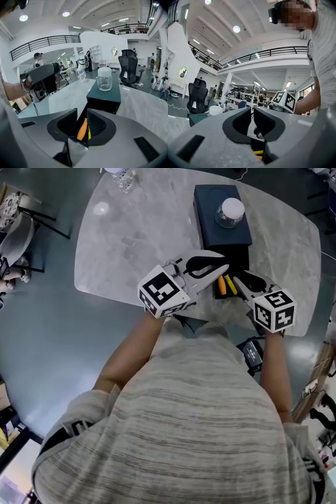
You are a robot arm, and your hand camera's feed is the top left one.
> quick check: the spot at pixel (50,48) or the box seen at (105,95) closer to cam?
The box seen at (105,95).
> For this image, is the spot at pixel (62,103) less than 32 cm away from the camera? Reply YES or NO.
NO.
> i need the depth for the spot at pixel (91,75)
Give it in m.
2.965 m.
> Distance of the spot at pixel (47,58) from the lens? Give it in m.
3.236 m.
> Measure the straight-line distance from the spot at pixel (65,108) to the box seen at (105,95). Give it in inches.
12.7 in.
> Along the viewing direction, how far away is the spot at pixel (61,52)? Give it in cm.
341.7 cm.
